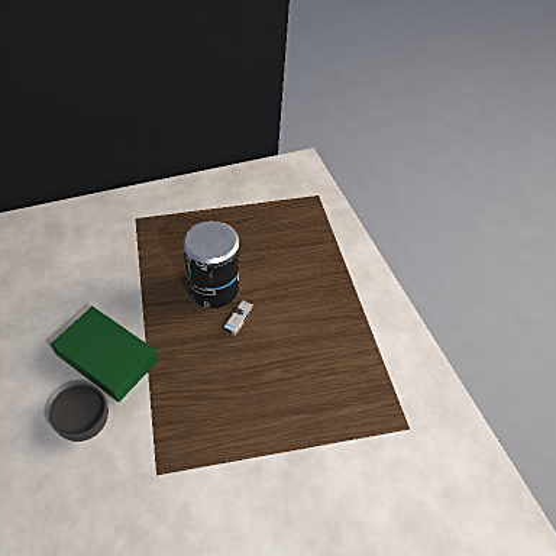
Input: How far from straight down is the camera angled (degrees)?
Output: 38
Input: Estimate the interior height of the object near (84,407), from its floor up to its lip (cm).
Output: 1.9
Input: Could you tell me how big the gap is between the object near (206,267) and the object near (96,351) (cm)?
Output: 9.9
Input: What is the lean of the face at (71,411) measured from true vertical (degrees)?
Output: 90
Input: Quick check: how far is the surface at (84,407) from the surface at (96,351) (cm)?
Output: 7.1
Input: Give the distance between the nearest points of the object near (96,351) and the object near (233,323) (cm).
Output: 9.8
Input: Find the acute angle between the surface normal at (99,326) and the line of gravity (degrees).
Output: 0
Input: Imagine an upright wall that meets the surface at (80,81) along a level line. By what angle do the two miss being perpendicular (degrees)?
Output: 90
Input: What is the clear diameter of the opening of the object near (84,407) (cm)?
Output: 6.3
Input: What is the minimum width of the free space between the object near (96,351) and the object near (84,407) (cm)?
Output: 0.6
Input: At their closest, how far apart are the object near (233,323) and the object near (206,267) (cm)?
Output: 1.2
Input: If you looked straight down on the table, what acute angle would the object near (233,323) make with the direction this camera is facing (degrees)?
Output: 22
